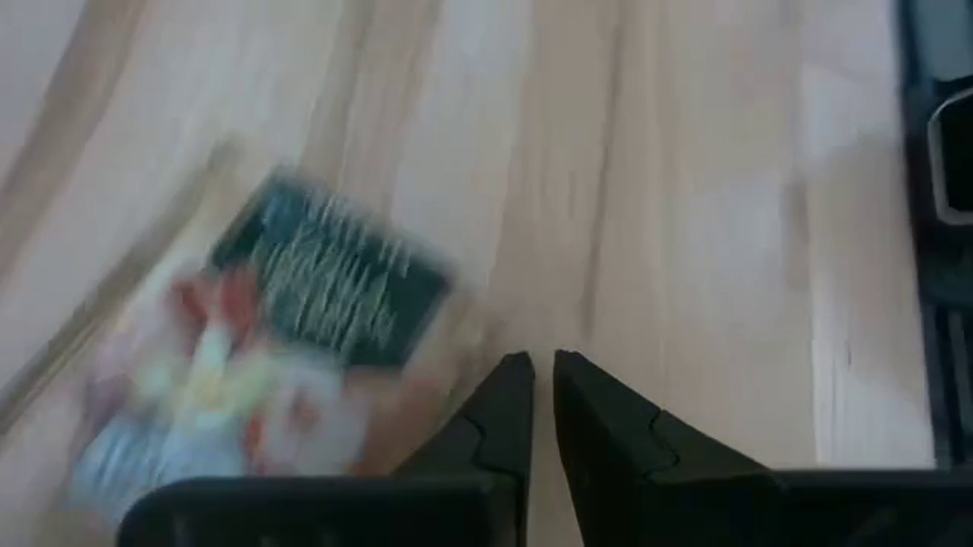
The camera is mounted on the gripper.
gripper lateral delta to the pale tea sachet at (x=291, y=342) ... left 49 mm
vertical aim offset for the pale tea sachet at (x=291, y=342), gripper frame ... up 11 mm
lens-to-pale tea sachet at (x=291, y=342) distance ... 96 mm
